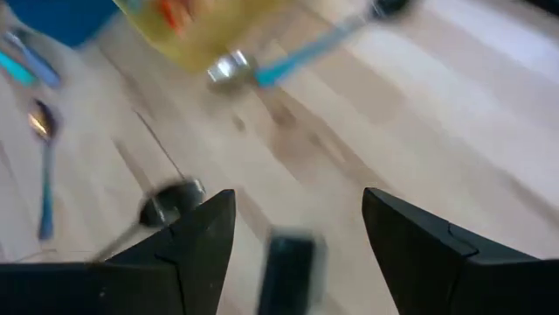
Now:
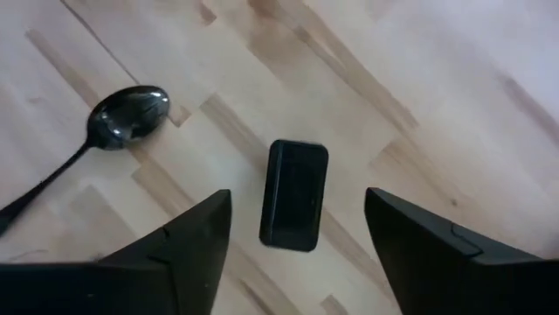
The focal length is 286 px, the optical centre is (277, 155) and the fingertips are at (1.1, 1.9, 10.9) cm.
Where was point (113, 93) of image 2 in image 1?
[165, 188]
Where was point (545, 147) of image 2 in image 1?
out of view
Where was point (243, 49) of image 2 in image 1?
[267, 154]
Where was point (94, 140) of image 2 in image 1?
[143, 220]
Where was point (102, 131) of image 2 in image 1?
[150, 214]
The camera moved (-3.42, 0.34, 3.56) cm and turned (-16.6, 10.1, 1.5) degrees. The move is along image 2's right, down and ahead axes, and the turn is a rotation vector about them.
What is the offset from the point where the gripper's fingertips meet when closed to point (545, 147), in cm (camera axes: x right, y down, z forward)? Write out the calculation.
Same point in image 1: out of view, so can't triangulate
Estimated depth ≈ 21.6 cm
Right of the camera ≈ 20.6 cm
Down from the camera ≈ -0.6 cm
Offset = (right, down, depth) - fingertips = (20.6, -0.6, 21.6) - (1.1, 1.9, 10.9) = (19.5, -2.5, 10.7) cm
Between the fingers? no
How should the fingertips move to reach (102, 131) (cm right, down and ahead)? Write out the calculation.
Same point in image 1: (150, 214)
Lens distortion: small
With the camera's turn undone = (150, 214) rotated by (16.6, -10.1, -1.5) degrees = (88, 136)
Shift in x = 88 - 102 = -14 px
Pixels from centre = 88 - 277 = -189 px
Depth = (focal length · move right - pixels from centre · move ahead) / shift = (286 · (-3.42) - (-189) · 3.56) / (-14) = (-978.12 - (-672.84)) / (-14) = -305.28 / (-14) = 21.8 cm
Right of the camera ≈ -13.5 cm
Down from the camera ≈ -1.8 cm
Offset = (right, down, depth) - fingertips = (-13.5, -1.8, 21.8) - (1.1, 1.9, 10.9) = (-14.6, -3.7, 10.9) cm
Between the fingers? no
